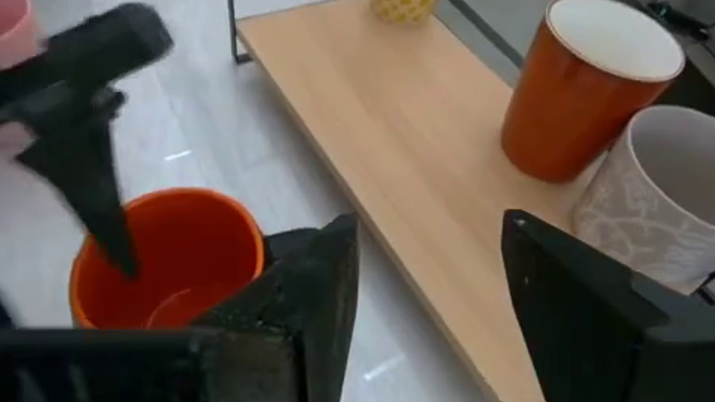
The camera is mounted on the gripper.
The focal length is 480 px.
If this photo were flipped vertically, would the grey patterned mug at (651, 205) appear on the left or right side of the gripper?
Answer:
Right
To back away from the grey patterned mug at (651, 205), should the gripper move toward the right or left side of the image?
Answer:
Left
